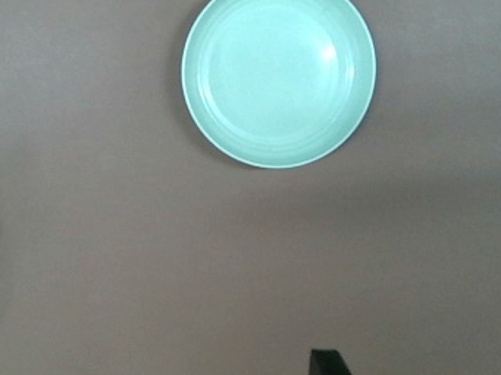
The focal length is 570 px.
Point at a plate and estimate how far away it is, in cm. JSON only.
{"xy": [279, 53], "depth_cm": 59.8}
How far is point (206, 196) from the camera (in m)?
0.62
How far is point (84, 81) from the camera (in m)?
0.61
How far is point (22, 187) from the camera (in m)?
0.62
